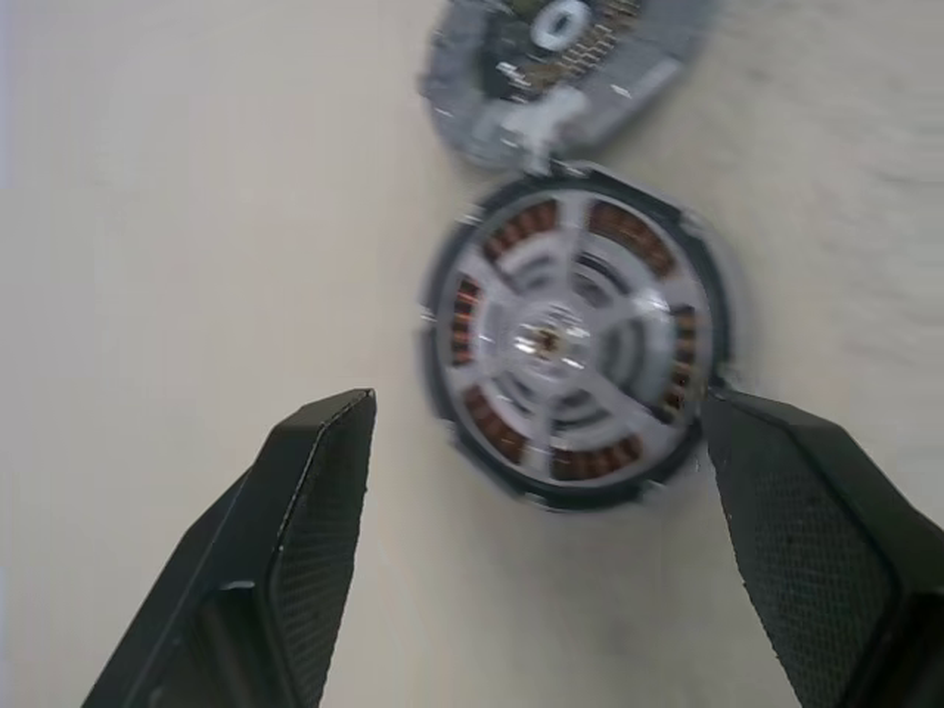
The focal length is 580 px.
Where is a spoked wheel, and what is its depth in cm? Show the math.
Pixel: (575, 338)
Opposite edges: (507, 485), (639, 191)
Apparent size = sqrt((639 - 507)^2 + (485 - 191)^2) = 322 px
True size: about 8.2 cm
Depth = focal length * true size / apparent size = 580 * 8.2 / 322 = 14.8 cm
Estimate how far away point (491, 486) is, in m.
0.173
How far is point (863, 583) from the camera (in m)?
0.060
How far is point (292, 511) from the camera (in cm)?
6.4
